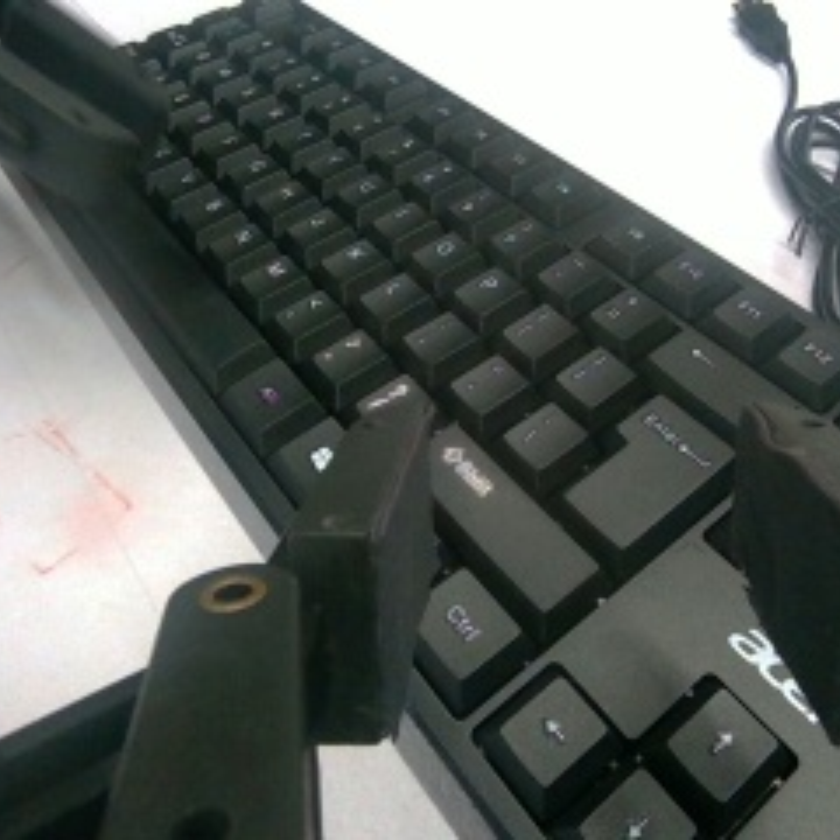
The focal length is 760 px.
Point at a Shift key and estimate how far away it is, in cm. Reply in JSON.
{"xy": [519, 551], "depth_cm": 14.4}
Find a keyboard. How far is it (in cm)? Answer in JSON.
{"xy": [351, 253], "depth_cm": 20.0}
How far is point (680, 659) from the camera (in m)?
0.133
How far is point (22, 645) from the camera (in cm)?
15.7
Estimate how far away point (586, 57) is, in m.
0.308
